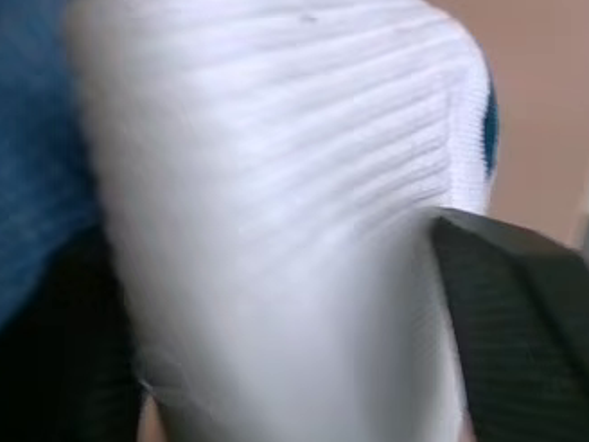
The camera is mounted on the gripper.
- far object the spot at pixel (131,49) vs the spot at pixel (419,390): the spot at pixel (419,390)
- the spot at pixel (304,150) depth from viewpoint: 3.1 inches
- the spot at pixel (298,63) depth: 3.1 inches
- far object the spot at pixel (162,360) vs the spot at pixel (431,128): the spot at pixel (431,128)
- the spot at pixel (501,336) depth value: 3.0 inches
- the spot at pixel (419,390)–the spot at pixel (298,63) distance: 1.8 inches
